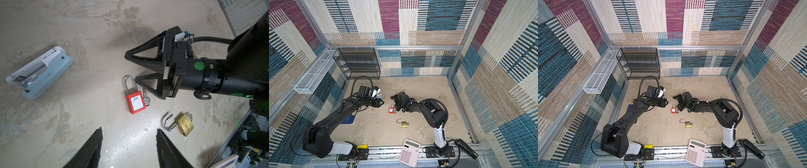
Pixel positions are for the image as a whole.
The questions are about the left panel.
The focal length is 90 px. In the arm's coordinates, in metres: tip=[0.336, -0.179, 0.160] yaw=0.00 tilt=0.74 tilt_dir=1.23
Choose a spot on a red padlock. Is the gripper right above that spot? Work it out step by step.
Red padlock: at (135, 104)
Spot straight below the gripper: (111, 116)
Offset right in the image ≈ 0.057 m
Offset up in the image ≈ 0.028 m
Image right, in the arm's axes = (cos(yaw), sin(yaw)) = (cos(0.00), sin(0.00)) = (1.000, 0.000)
Image up, in the arm's axes = (-sin(yaw), cos(yaw)) = (0.000, 1.000)
Move = offset right * image right + offset up * image up = 0.057 * (1.000, 0.000) + 0.028 * (0.000, 1.000) = (0.057, 0.028) m
New position = tip + move = (0.336, -0.179) + (0.057, 0.028) = (0.393, -0.151) m
Length of the move = sqrt(0.057^2 + 0.028^2) = 0.064 m
Lined up (within 0.02 m)? 0.064 >= 0.02, so no
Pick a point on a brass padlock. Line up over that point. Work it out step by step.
Brass padlock: at (185, 125)
Spot straight below the gripper: (111, 116)
Offset right in the image ≈ 0.214 m
Offset up in the image ≈ -0.029 m
Image right, in the arm's axes = (cos(yaw), sin(yaw)) = (cos(0.00), sin(0.00)) = (1.000, 0.000)
Image up, in the arm's axes = (-sin(yaw), cos(yaw)) = (0.000, 1.000)
Move = offset right * image right + offset up * image up = 0.214 * (1.000, 0.000) + (-0.029) * (0.000, 1.000) = (0.214, -0.029) m
New position = tip + move = (0.336, -0.179) + (0.214, -0.029) = (0.550, -0.208) m
Length of the move = sqrt(0.214^2 + (-0.029)^2) = 0.216 m
Lined up to begin with (within 0.02 m)? 0.216 >= 0.02, so no
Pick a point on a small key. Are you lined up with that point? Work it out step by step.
Small key: at (146, 101)
Spot straight below the gripper: (111, 116)
Offset right in the image ≈ 0.098 m
Offset up in the image ≈ 0.035 m
Image right, in the arm's axes = (cos(yaw), sin(yaw)) = (cos(0.00), sin(0.00)) = (1.000, 0.000)
Image up, in the arm's axes = (-sin(yaw), cos(yaw)) = (0.000, 1.000)
Move = offset right * image right + offset up * image up = 0.098 * (1.000, 0.000) + 0.035 * (0.000, 1.000) = (0.098, 0.035) m
New position = tip + move = (0.336, -0.179) + (0.098, 0.035) = (0.434, -0.144) m
Length of the move = sqrt(0.098^2 + 0.035^2) = 0.104 m
Lined up (within 0.02 m)? 0.104 >= 0.02, so no
